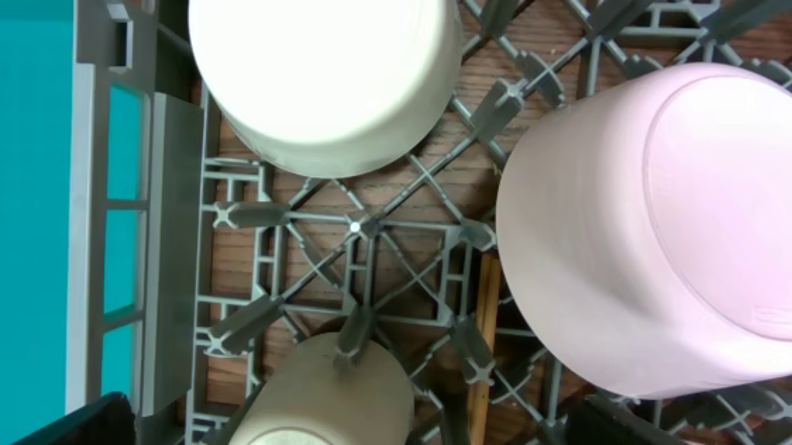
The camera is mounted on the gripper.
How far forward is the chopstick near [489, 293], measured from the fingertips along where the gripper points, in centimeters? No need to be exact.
13 centimeters ahead.
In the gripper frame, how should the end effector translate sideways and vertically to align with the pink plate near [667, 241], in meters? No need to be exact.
Move 0.09 meters to the right and 0.02 meters up.
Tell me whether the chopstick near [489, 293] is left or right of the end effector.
I'm going with right.
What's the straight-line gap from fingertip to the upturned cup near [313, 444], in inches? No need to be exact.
The upturned cup near [313, 444] is 3 inches away.
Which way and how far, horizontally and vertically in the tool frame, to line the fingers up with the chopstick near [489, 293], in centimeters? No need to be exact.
To center the chopstick near [489, 293] on the tool axis, the gripper moves 7 centimeters to the right and 5 centimeters down.
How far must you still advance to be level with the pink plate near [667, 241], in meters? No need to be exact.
The pink plate near [667, 241]: 0.04 meters.
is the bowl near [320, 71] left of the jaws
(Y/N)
Y
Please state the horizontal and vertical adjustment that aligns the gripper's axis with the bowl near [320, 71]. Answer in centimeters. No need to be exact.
To center the bowl near [320, 71] on the tool axis, the gripper moves 1 centimeter to the left and 6 centimeters up.
